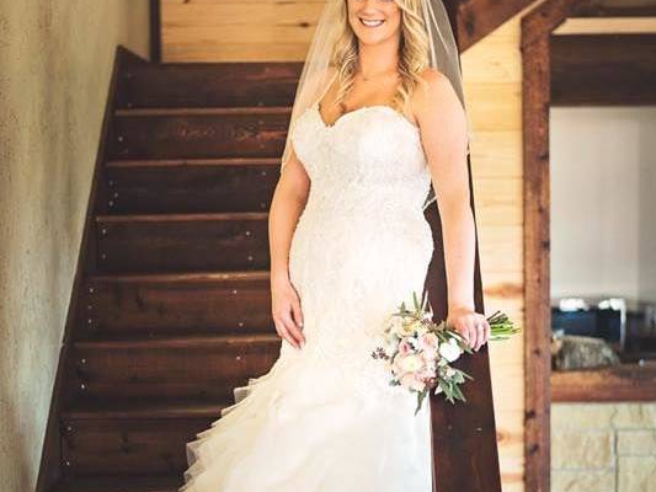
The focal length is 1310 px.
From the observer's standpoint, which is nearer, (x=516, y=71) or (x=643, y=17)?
(x=516, y=71)

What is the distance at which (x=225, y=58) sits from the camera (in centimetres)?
635

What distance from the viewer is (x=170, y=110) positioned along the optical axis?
5.16 metres

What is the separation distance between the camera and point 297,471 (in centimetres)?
283

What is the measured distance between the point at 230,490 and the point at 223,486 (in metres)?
0.04

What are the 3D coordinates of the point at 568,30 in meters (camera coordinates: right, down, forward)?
(1.21, -1.09, 6.63)

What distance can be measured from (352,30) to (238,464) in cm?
100

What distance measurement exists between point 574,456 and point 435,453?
3.97 metres

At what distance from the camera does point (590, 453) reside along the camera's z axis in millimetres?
6254

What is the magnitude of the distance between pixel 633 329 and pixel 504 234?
8.34 feet

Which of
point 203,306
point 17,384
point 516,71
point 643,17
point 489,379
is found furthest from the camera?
point 643,17

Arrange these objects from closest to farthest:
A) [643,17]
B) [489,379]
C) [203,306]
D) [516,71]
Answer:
1. [489,379]
2. [203,306]
3. [516,71]
4. [643,17]

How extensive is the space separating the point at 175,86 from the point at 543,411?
2102 mm

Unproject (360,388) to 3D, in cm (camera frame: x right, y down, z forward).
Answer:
(7, 30, 280)

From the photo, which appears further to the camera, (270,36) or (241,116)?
(270,36)

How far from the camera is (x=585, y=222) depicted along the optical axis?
26.3ft

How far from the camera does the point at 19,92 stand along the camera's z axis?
3.68 meters

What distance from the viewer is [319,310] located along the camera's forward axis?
290cm

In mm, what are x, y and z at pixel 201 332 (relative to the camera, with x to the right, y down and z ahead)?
(-426, 291, 4412)

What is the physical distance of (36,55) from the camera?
12.8ft

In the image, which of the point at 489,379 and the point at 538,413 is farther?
the point at 538,413

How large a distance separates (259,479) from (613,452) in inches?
148

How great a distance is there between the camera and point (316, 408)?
111 inches
